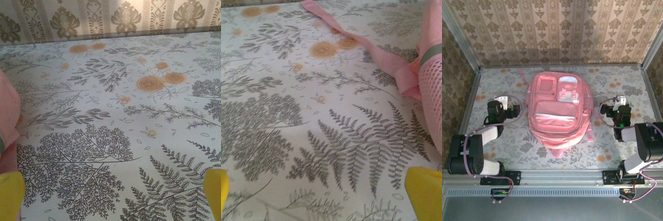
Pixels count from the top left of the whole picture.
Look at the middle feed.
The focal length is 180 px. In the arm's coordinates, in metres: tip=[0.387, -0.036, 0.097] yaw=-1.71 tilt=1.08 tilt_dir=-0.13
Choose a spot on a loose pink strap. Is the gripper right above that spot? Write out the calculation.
Loose pink strap: pixel (359, 39)
Going straight down, the gripper lands at: (319, 202)
Offset right in the picture ≈ 0.067 m
Offset up in the picture ≈ 0.219 m
Picture right, in the arm's axes = (cos(yaw), sin(yaw)) = (cos(-1.71), sin(-1.71)) = (-0.139, -0.990)
Picture up, in the arm's axes = (-sin(yaw), cos(yaw)) = (0.990, -0.139)
Move = offset right · picture right + offset up · picture up = 0.067 · (-0.139, -0.990) + 0.219 · (0.990, -0.139) = (0.207, -0.097) m
Goal = tip + move = (0.387, -0.036) + (0.207, -0.097) = (0.594, -0.133) m
Distance to move = √(0.207² + (-0.097)²) = 0.229 m
Lined up (within 0.02 m)? 0.229 ≥ 0.02, so no
